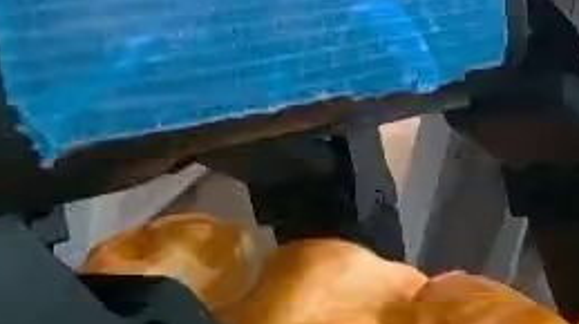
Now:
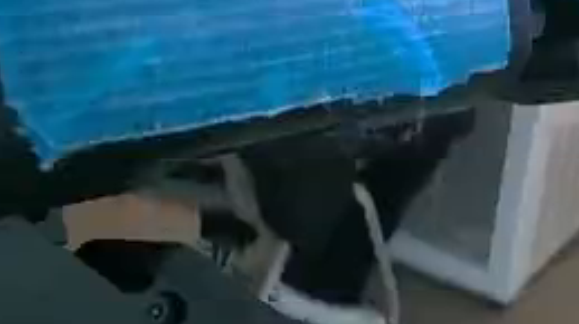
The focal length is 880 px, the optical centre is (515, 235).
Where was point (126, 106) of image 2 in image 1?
on the gripper
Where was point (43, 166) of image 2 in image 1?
on the gripper
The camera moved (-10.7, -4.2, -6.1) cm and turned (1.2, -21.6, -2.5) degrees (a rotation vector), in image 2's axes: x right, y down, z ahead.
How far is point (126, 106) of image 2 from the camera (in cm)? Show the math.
Match in image 1: it moves with the camera, so can't triangulate
Depth by eye ≈ 5.8 cm
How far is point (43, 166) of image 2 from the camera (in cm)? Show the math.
Match in image 1: it moves with the camera, so can't triangulate
Depth by eye ≈ 5.7 cm
